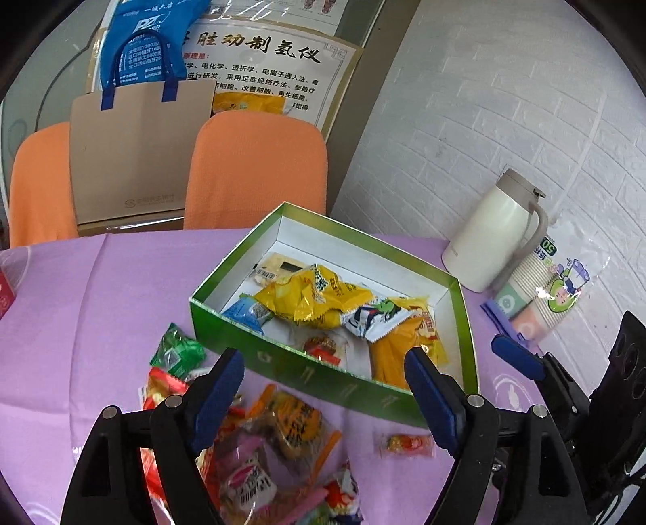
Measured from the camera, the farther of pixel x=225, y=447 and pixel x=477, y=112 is pixel x=477, y=112.
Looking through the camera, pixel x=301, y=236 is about 35.4 cm away.
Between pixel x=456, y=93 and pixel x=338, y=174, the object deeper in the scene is pixel x=338, y=174.
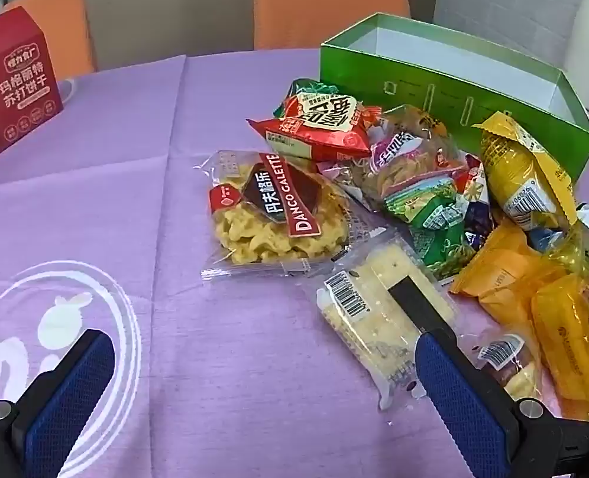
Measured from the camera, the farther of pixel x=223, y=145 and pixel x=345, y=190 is pixel x=223, y=145.
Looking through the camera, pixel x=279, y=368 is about 17.4 cm away.
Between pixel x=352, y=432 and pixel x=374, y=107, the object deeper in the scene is pixel x=374, y=107.
